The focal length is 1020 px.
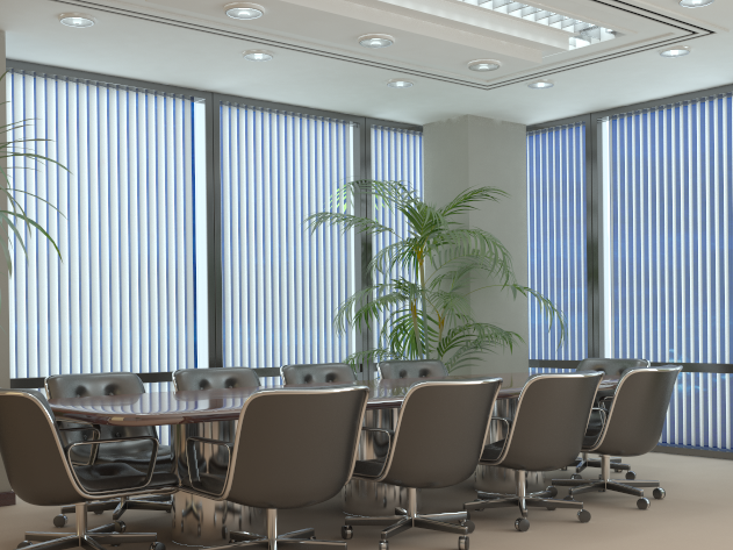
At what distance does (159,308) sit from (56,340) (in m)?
0.91

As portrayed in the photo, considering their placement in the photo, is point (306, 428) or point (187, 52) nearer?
point (306, 428)

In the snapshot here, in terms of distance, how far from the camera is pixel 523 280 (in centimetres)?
981

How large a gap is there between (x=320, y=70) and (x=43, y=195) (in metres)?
2.24

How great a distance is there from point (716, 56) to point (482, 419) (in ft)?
12.5

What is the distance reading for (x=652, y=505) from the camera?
620 cm

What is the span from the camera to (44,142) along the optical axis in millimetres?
7646

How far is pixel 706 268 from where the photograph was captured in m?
8.60

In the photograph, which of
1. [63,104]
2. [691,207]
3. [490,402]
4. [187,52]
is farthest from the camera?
[691,207]

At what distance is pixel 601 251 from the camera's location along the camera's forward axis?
9.31m

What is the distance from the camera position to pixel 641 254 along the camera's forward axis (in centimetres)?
907

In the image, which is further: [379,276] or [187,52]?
[379,276]

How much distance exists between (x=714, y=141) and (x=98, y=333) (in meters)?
5.24

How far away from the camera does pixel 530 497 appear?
229 inches

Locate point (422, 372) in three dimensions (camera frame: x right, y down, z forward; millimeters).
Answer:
(432, 757, 7901)

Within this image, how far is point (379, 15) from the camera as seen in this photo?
236 inches

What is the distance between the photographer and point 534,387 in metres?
5.42

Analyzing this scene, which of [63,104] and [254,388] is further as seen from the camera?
[63,104]

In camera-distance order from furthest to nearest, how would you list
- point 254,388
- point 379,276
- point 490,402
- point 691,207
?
1. point 379,276
2. point 691,207
3. point 254,388
4. point 490,402

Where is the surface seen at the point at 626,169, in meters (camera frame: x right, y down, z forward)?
(2.33, -0.94, 9.19)

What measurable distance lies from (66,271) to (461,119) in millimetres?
3849

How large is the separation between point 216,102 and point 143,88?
66 centimetres

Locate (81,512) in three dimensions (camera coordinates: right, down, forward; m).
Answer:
(-1.37, 1.14, 4.91)
